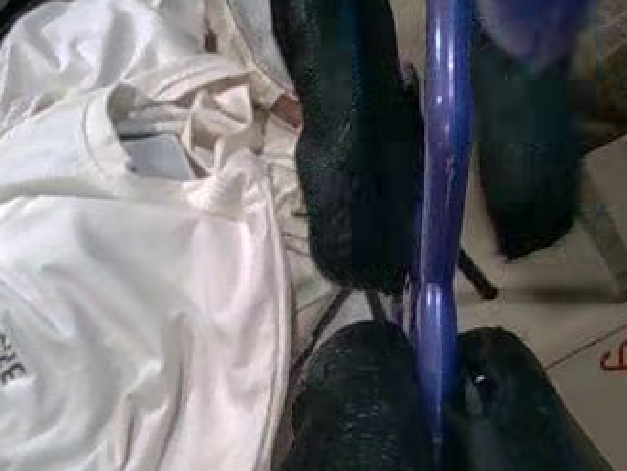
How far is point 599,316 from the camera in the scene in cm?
110.6

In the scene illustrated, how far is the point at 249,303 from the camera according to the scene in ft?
1.25

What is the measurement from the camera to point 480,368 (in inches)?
3.05

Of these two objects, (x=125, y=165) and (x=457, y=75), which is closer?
(x=457, y=75)

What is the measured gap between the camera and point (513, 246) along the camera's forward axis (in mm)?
106

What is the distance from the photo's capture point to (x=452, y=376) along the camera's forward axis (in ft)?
0.26

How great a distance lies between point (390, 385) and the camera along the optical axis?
0.07 metres

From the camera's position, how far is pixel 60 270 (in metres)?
0.40

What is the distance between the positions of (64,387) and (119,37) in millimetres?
286

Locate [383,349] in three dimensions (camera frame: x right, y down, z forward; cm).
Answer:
(0.7, 1.2, 8.0)

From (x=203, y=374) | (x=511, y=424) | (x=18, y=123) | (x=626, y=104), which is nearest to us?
(x=511, y=424)

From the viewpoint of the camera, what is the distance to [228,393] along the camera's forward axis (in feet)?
1.20

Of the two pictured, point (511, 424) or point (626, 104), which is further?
point (626, 104)

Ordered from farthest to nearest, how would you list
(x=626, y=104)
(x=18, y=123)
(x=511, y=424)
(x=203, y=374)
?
(x=626, y=104) > (x=18, y=123) > (x=203, y=374) > (x=511, y=424)

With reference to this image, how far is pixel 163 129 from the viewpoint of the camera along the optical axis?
18.73 inches

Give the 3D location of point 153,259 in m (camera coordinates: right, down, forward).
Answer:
(-0.083, 0.013, 0.408)

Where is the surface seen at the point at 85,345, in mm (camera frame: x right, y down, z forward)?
(-112, 55, 384)

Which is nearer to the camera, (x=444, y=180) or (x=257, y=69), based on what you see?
(x=444, y=180)

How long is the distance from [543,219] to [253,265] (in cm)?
29.5

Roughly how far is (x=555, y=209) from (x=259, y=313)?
28.7 centimetres

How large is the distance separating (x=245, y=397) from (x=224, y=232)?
0.300 ft

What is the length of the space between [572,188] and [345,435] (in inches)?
2.07

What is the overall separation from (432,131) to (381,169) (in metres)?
0.03
